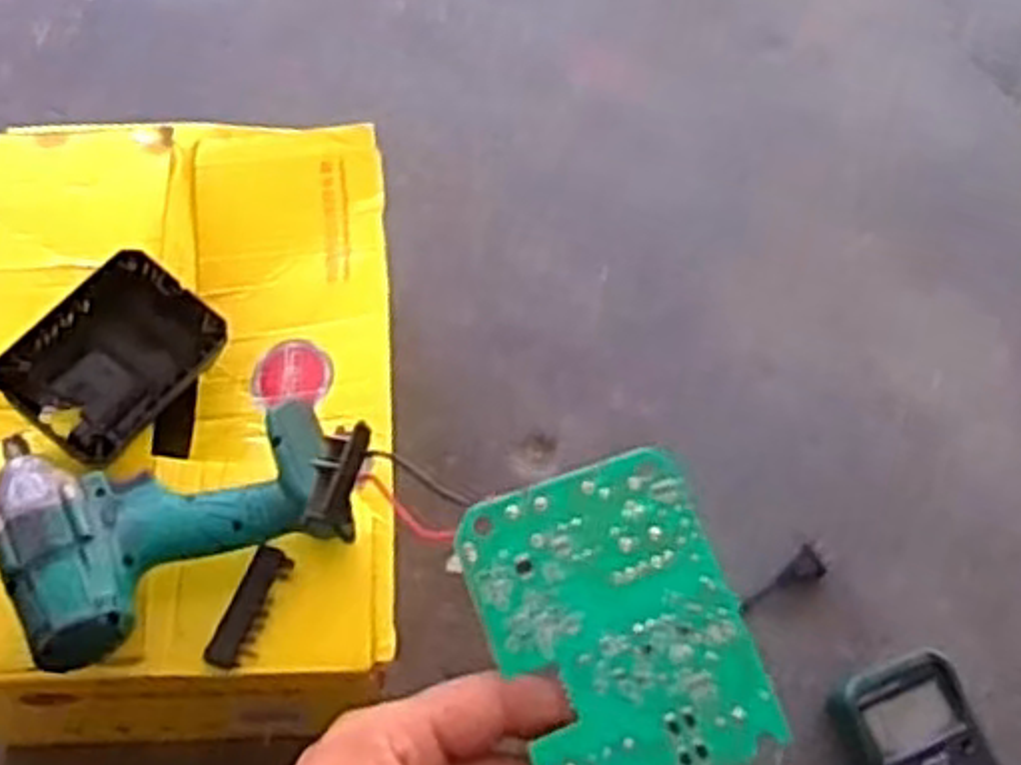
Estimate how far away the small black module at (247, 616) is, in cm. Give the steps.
Opposite edges: (280, 548), (217, 670)
True span ≈ 8.1 cm
Span in pixels = √((280 − 217)² + (670 − 548)²) = 137 px
Focal length ≈ 1170 px
Depth = focal length × true span ÷ span in pixels = 1170 × 8.1 ÷ 137 = 69.2 cm
